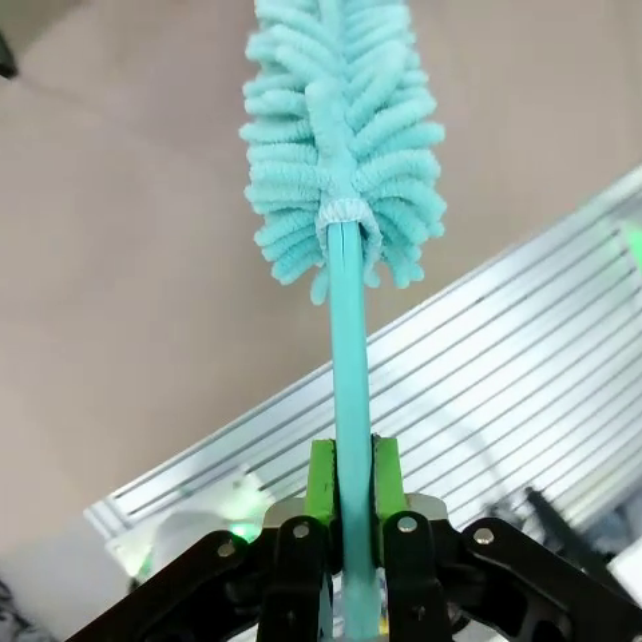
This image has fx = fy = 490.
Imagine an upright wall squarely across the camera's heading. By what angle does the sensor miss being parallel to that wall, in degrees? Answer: 79 degrees.
